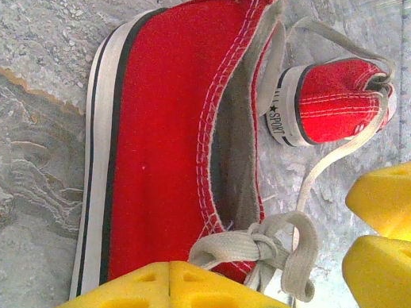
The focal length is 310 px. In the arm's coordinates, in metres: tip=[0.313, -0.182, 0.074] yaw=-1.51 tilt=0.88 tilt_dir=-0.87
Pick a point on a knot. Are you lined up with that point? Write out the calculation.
Knot: pixel (253, 248)
Where the gripper would land if lowered vertically: (102, 255)
Gap right in the image ≈ 0.022 m
Gap up in the image ≈ 0.009 m
Image right, in the arm's axes = (cos(yaw), sin(yaw)) = (cos(-1.51), sin(-1.51)) = (0.061, -0.998)
Image up, in the arm's axes = (-sin(yaw), cos(yaw)) = (0.998, 0.061)
Move = gap right * image right + gap up * image up = 0.022 * (0.061, -0.998) + 0.009 * (0.998, 0.061) = (0.010, -0.021) m
Goal = tip + move = (0.313, -0.182) + (0.010, -0.021) = (0.323, -0.203) m
Length of the move = sqrt(0.010^2 + (-0.021)^2) = 0.023 m
Lined up (within 0.02 m)? 0.023 >= 0.02, so no
